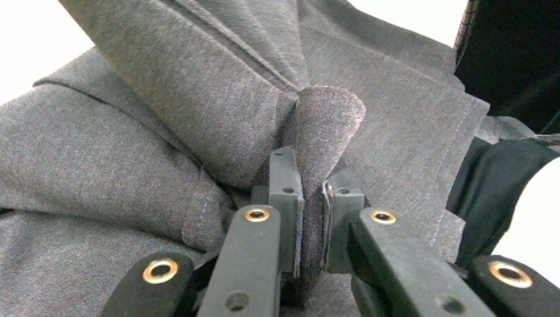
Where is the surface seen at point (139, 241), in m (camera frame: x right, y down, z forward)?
(-0.063, 0.037, 0.127)

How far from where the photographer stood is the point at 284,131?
0.117 metres

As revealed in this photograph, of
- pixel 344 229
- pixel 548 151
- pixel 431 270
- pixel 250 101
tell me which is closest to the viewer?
pixel 431 270

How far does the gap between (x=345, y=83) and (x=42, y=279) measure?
20.1 centimetres

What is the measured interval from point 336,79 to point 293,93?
0.099m

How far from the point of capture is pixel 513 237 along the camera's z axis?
8.37 inches

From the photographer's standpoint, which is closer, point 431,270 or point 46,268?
point 431,270

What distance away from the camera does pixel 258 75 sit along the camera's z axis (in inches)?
4.56

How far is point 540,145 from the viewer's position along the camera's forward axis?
28.8 centimetres

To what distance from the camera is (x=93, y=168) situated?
0.437ft

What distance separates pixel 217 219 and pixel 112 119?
0.085 m

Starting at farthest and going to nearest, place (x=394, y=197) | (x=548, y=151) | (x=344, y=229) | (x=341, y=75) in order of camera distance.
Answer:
(x=548, y=151)
(x=341, y=75)
(x=394, y=197)
(x=344, y=229)

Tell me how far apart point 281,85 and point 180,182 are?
67 millimetres

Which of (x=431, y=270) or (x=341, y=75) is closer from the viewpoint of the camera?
(x=431, y=270)

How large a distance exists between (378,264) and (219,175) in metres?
0.079

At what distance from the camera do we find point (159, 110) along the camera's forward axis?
0.449 ft

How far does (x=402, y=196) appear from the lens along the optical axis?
0.162 metres

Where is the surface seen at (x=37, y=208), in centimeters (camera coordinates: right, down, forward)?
(-10.6, 2.2, 12.4)

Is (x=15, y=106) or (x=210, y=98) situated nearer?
(x=210, y=98)

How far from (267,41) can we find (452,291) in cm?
11.9

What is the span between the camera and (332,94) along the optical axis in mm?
97

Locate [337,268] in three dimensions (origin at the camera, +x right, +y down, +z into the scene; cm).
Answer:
(1.7, 3.2, 8.4)

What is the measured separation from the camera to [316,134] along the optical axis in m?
0.093
